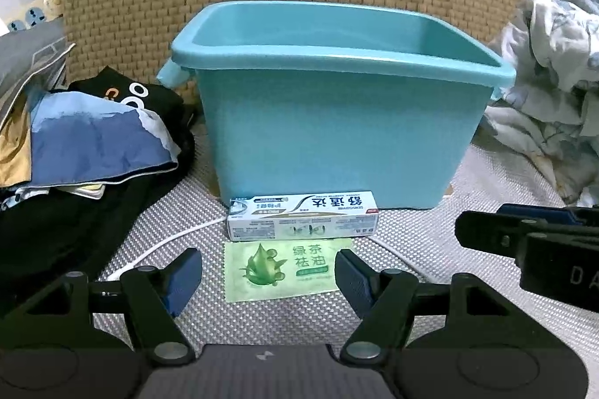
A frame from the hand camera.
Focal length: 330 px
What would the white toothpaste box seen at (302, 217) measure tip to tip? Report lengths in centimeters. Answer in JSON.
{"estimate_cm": 12.1}
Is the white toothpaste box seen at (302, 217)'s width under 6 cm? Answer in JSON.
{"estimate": true}
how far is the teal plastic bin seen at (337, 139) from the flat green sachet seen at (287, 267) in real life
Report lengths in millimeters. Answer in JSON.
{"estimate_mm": 104}
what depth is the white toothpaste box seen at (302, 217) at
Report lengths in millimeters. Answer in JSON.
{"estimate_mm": 256}
